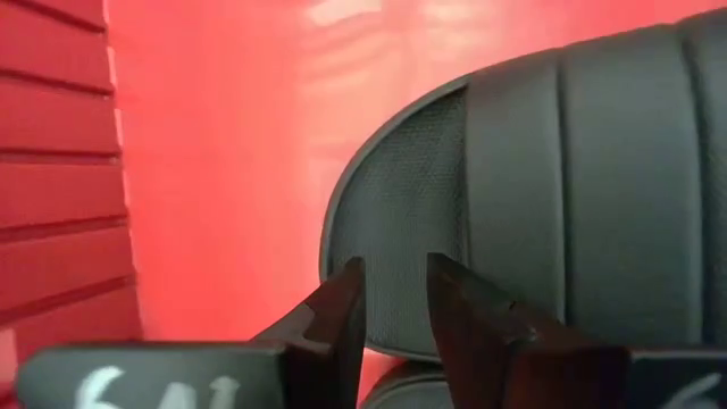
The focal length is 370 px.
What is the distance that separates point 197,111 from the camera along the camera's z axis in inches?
7.18

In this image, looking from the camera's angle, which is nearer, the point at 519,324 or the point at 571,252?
the point at 519,324

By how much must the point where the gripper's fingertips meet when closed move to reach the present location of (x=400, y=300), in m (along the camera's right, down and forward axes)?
(0.002, 0.013, 0.018)

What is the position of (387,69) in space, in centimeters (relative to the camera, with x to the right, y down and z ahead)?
(0.9, -5.8, 15.3)

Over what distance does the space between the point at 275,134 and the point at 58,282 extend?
11.2 cm

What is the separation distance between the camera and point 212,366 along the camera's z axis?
3.4cm

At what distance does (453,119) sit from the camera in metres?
0.114

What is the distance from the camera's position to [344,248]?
13.5 cm

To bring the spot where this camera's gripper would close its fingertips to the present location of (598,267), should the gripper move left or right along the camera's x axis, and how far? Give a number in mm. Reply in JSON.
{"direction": "right", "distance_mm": 43}

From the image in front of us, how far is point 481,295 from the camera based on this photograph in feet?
0.249

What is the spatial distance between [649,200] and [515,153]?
0.029 m

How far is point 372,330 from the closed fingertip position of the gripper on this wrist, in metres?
0.033

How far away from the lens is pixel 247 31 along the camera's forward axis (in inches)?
6.79

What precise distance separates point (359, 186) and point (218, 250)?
3.78 inches

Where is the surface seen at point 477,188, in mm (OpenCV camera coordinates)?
(28, -5, 93)

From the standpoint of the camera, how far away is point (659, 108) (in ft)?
0.251

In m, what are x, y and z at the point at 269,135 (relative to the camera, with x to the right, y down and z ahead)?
(-0.046, -0.034, 0.174)

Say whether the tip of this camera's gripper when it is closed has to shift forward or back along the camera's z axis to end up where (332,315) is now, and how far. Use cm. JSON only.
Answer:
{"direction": "back", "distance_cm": 4.1}

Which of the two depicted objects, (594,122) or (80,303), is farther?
(80,303)

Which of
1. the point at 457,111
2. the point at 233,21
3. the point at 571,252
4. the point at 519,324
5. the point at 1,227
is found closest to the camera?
the point at 519,324

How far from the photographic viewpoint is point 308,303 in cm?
7.3

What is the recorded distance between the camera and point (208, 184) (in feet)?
0.604

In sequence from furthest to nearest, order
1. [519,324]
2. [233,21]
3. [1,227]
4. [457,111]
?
[233,21], [1,227], [457,111], [519,324]

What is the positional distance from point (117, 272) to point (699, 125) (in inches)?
8.76

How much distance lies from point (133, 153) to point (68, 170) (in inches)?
1.17

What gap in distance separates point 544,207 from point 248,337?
157 mm

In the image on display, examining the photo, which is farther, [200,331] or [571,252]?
[200,331]
